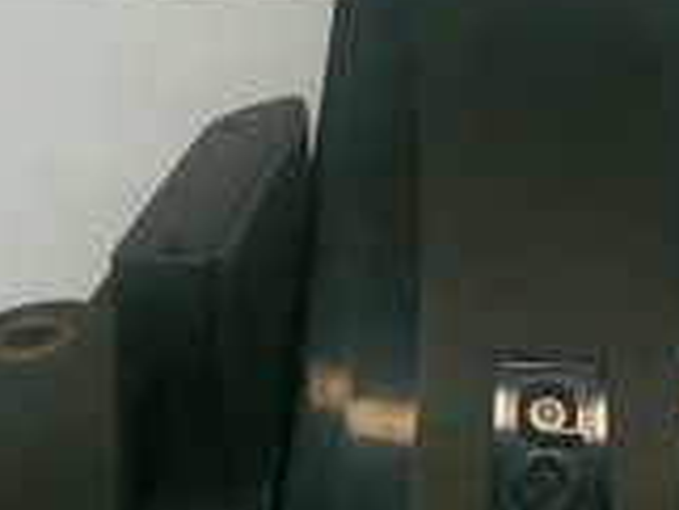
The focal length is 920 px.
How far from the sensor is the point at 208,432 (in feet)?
0.244

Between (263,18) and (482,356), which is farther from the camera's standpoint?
(263,18)

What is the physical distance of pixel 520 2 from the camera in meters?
0.088

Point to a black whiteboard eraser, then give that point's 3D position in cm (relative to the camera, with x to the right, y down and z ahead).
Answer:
(541,305), at (1.8, 0.4, 7.9)

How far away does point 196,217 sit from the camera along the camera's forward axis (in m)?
0.076

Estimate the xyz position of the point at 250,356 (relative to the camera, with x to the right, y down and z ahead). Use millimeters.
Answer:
(-7, 8, 76)

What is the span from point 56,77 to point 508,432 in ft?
0.372

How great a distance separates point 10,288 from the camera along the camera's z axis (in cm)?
14.9

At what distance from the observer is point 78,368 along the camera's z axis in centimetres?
6.9

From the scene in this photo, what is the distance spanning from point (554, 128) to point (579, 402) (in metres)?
0.026

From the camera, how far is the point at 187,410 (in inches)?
2.91

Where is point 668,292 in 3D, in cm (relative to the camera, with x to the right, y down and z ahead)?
(2.9, 0.3, 7.7)

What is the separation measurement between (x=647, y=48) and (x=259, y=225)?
4.1cm

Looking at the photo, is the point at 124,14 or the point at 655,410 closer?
the point at 655,410

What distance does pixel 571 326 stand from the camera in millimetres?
78

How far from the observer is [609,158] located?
0.082 m

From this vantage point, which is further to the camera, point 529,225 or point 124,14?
point 124,14

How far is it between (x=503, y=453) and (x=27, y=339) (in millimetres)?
38
